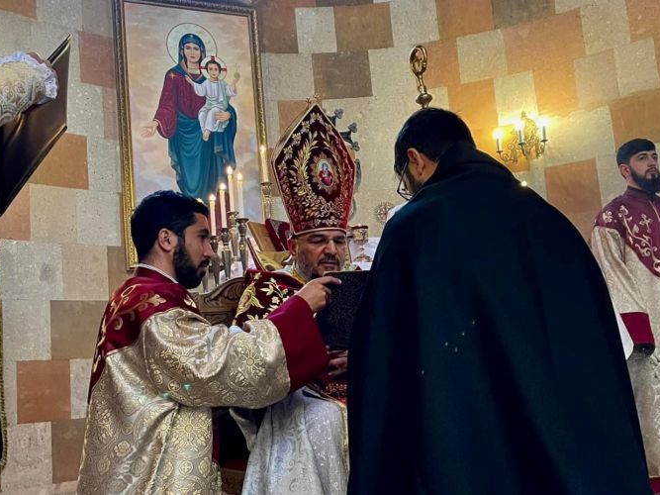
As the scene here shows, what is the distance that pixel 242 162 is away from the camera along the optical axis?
789 cm

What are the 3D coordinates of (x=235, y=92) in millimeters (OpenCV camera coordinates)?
(-900, -1468, 8011)

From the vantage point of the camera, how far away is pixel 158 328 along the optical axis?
326 cm

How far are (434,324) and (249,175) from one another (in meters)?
5.96

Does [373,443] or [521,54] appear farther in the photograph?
[521,54]

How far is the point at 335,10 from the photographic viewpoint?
867cm

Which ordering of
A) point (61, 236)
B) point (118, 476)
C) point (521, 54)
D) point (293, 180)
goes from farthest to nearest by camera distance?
point (521, 54) > point (61, 236) > point (293, 180) > point (118, 476)

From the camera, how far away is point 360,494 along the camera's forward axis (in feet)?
6.79

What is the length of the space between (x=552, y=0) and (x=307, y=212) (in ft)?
16.3

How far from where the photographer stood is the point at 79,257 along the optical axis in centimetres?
689

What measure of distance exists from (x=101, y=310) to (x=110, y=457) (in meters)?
3.85

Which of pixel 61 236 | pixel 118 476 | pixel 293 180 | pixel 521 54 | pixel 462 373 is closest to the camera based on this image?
pixel 462 373

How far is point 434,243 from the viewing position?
7.09 ft

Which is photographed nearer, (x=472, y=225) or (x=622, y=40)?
(x=472, y=225)

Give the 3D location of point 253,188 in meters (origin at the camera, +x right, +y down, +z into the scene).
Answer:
(-0.71, -0.55, 7.85)

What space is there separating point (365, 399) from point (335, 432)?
147cm

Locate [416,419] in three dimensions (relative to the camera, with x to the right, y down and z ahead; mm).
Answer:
(209, 418, 2054)

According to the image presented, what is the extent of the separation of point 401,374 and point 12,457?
15.8 ft

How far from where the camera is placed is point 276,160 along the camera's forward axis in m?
4.52

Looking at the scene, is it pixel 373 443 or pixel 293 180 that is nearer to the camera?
pixel 373 443

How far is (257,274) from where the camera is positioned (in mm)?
3899

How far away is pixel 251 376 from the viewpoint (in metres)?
3.21

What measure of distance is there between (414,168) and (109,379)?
1.56m
